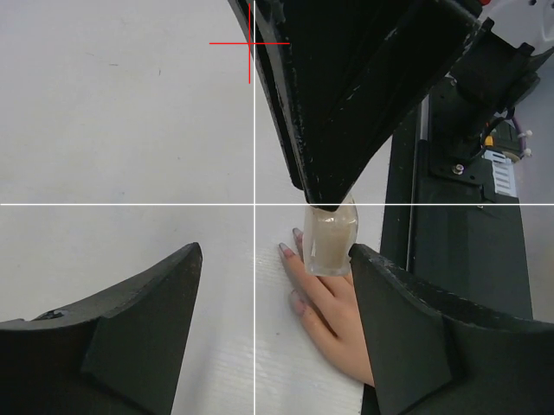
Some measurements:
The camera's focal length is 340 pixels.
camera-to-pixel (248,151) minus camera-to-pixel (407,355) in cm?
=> 34.2
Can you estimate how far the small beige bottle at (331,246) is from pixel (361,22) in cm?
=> 8.5
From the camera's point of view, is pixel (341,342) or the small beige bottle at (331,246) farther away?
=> pixel (341,342)
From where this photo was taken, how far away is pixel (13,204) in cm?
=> 36.8
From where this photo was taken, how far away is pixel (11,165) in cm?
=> 39.2
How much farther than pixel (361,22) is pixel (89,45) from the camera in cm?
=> 40.2
